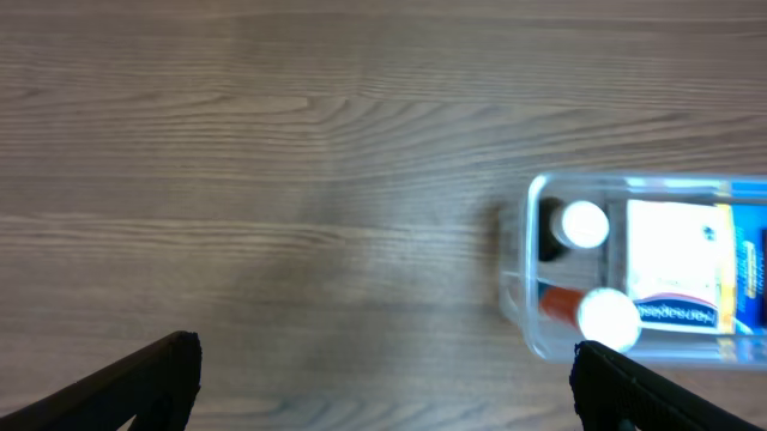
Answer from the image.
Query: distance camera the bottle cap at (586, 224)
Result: 25.2 centimetres
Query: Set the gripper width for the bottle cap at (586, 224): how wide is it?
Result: 3.7 centimetres
